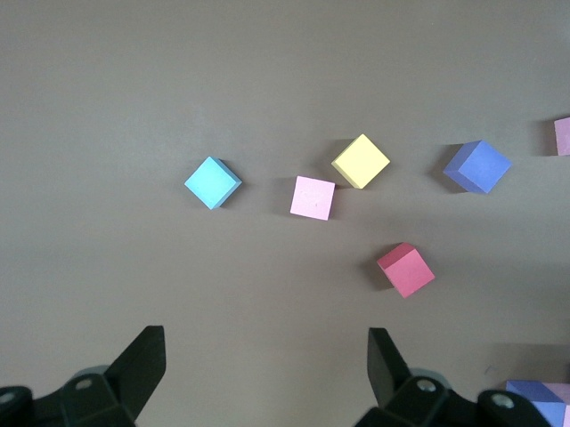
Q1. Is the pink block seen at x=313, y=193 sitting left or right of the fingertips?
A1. Right.

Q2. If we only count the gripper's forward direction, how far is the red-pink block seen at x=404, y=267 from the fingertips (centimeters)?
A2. 38.4 cm.

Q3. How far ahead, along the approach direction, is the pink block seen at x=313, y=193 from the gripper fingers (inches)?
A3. 15.1 in.

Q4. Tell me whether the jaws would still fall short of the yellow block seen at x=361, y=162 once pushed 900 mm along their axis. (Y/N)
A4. N.

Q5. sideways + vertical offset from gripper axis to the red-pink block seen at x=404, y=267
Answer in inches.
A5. Right 7.7 in / down 2.0 in.

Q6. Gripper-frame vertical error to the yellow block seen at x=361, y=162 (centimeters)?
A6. Up 11.4 cm.

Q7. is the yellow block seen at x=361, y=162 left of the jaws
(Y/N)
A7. N.

